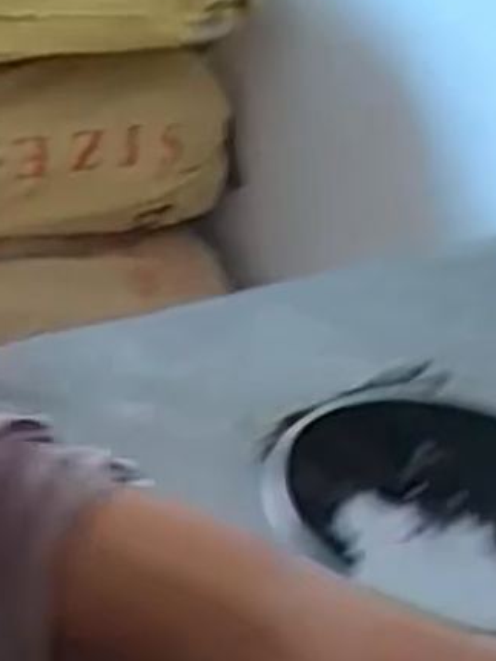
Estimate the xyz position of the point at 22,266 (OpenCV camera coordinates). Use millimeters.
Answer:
(-274, -79, 1380)

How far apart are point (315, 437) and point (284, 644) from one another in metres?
0.292

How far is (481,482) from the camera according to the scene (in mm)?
502

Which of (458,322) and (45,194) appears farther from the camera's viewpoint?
(45,194)

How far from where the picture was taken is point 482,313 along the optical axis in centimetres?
64.1

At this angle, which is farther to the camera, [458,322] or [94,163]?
[94,163]

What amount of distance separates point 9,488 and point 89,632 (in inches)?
1.28

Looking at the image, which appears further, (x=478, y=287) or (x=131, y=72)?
(x=131, y=72)

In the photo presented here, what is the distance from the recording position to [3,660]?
0.236 metres

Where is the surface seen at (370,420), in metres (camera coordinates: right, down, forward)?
(0.054, 0.039, 0.520)

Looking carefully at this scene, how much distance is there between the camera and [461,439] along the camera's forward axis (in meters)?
0.517

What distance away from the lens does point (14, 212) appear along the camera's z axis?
1293 millimetres

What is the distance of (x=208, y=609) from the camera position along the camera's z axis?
225 millimetres

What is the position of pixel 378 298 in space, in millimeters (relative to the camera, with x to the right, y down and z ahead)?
(70, -18, 630)

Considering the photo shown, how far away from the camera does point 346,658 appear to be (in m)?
0.218

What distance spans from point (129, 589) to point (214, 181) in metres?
1.281

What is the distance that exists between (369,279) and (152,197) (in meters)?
0.763

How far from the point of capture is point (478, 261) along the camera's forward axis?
692 mm

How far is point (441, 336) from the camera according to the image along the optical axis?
0.618 meters

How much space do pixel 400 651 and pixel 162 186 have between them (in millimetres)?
1185

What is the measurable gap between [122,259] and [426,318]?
81.0cm
